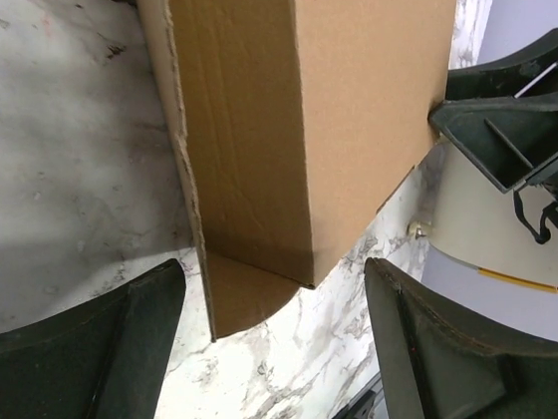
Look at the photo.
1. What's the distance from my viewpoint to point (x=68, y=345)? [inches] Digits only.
2.9
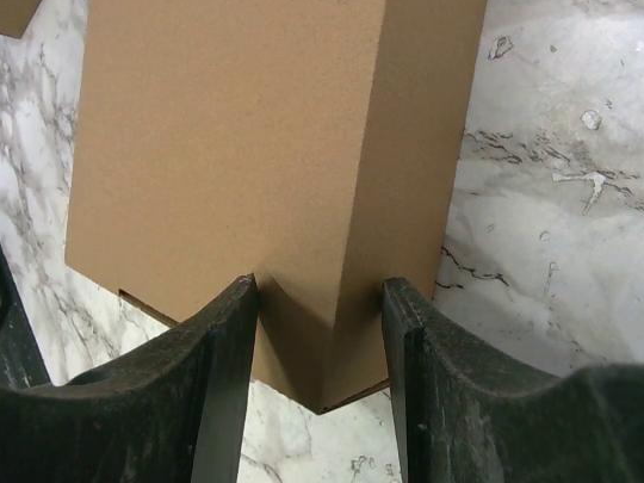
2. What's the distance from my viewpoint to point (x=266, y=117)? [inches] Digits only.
5.9
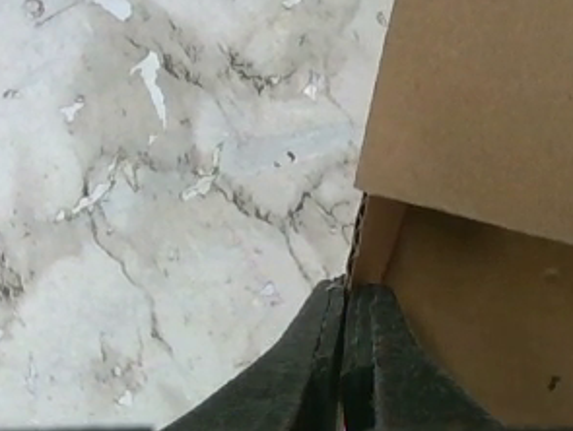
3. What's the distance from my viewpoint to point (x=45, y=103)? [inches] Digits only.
8.8
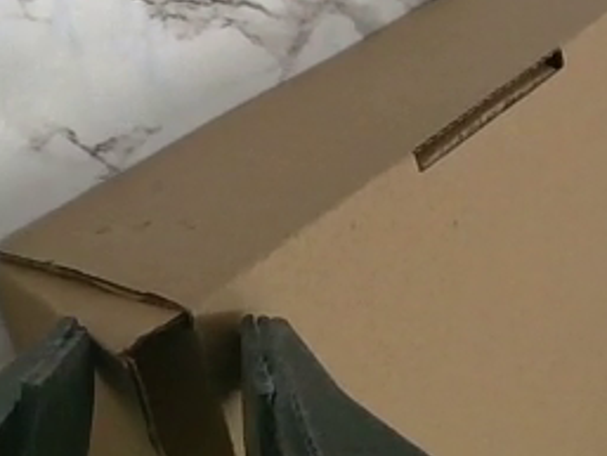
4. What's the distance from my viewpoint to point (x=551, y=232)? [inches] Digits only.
9.0
